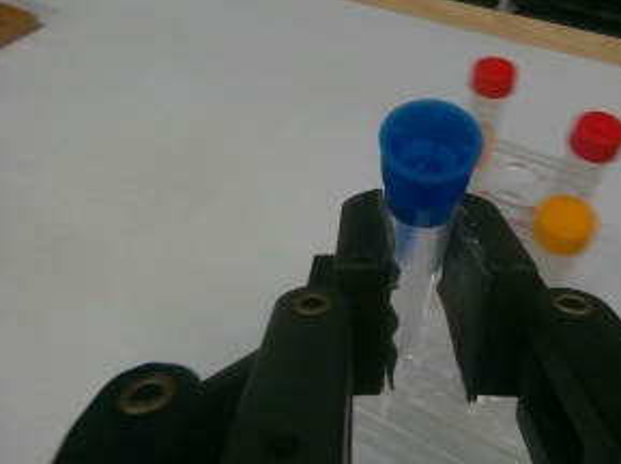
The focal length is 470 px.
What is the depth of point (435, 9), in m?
0.56
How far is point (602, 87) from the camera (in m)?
0.42
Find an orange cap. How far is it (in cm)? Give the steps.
Location: (564, 228)
Endpoints: (565, 196), (565, 254)
Span in the image = 254 - 196 = 58 px
Real span ≈ 2.1 cm
Distance from the camera = focal length × real span / span in the image = 470 × 2.1 / 58 = 17.0 cm
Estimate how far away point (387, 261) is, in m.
0.08
